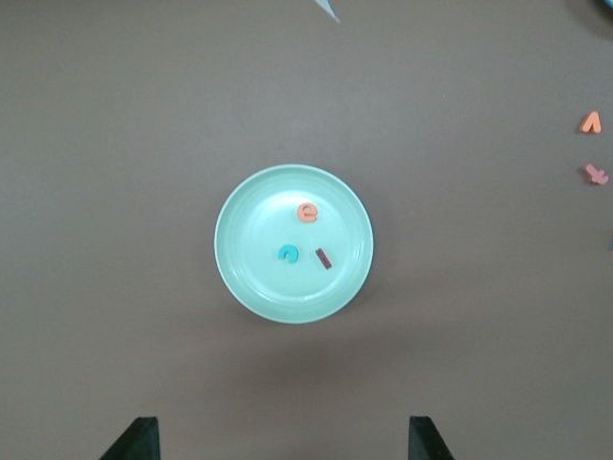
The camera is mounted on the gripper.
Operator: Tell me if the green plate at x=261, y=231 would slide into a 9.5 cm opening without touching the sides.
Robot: No.
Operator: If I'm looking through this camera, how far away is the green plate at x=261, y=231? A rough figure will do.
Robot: 54 cm.
